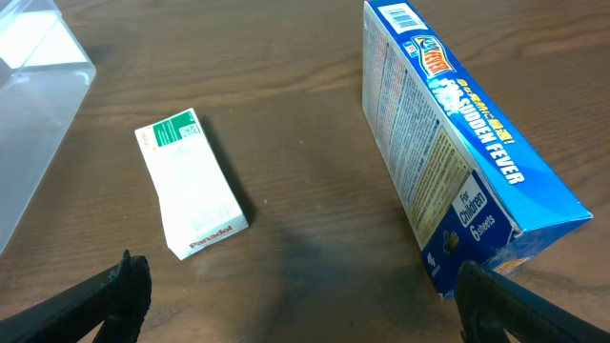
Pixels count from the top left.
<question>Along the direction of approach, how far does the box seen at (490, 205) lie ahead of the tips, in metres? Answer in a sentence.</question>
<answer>In the pointing direction, the distance still to close between the jaws and the box seen at (490, 205) is 0.026 metres.</answer>
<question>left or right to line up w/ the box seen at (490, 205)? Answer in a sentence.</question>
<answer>The side of the gripper that the box seen at (490, 205) is on is the right.</answer>
